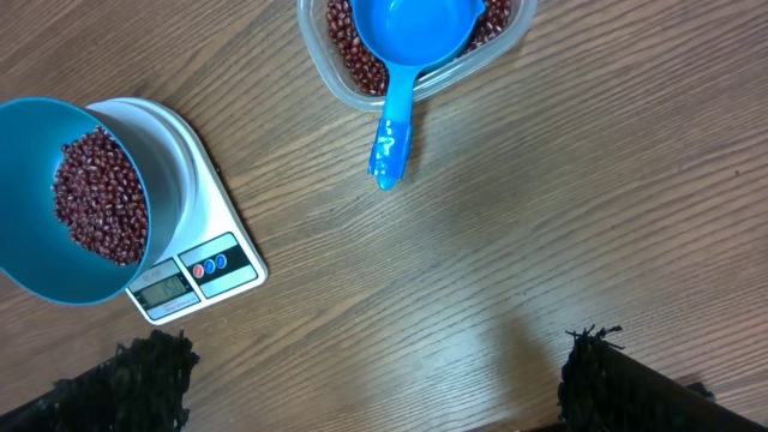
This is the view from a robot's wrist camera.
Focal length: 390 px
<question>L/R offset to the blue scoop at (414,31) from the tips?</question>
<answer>2.4 cm to the right</answer>
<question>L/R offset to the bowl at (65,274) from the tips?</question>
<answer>28.4 cm to the left</answer>
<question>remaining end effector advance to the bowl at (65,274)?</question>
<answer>21.8 cm</answer>
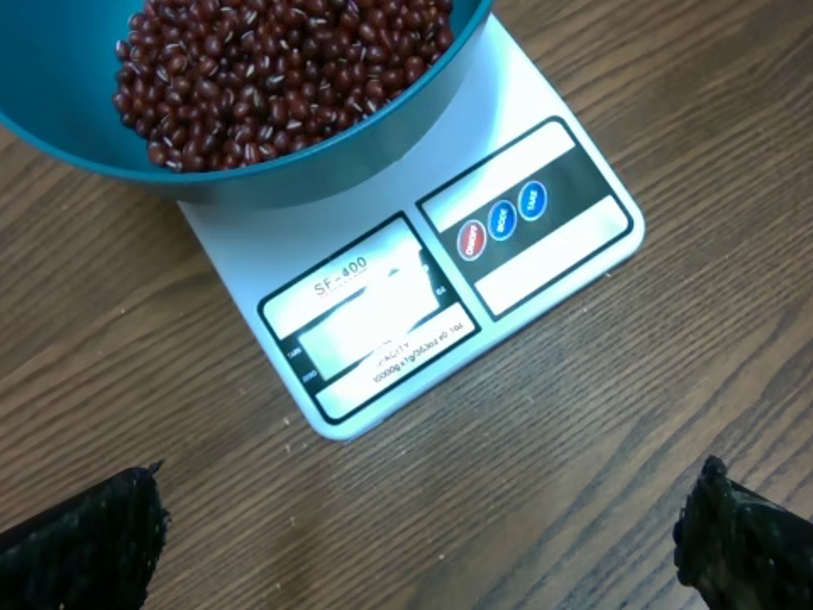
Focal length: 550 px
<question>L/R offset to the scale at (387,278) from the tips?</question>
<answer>1.7 cm to the left</answer>
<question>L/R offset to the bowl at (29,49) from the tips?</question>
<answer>12.8 cm to the left</answer>
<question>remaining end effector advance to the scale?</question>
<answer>12.4 cm</answer>
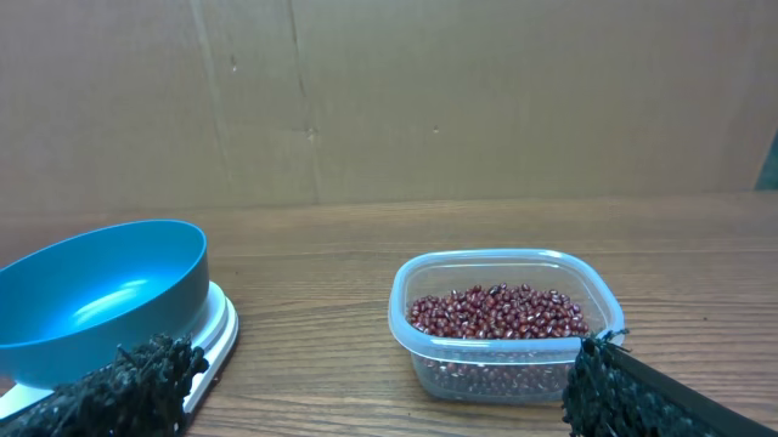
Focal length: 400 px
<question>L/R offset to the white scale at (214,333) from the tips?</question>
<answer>14.8 cm to the left</answer>
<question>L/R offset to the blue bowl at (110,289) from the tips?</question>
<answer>26.6 cm to the left</answer>
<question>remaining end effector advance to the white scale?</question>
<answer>19.2 cm</answer>
